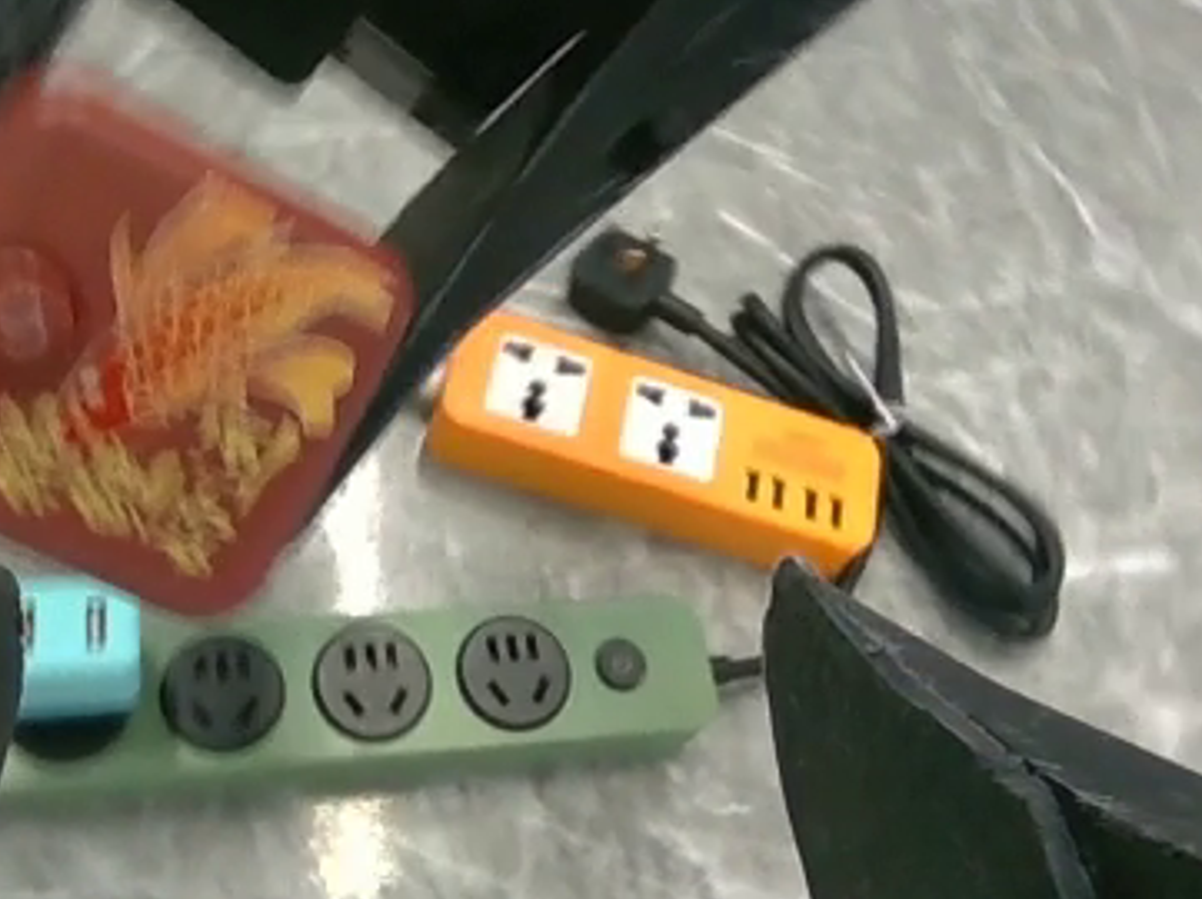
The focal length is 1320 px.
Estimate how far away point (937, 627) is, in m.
0.479
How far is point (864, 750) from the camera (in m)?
0.114
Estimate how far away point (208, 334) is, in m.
0.162
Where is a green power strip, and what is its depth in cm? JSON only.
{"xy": [441, 697], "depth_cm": 40.0}
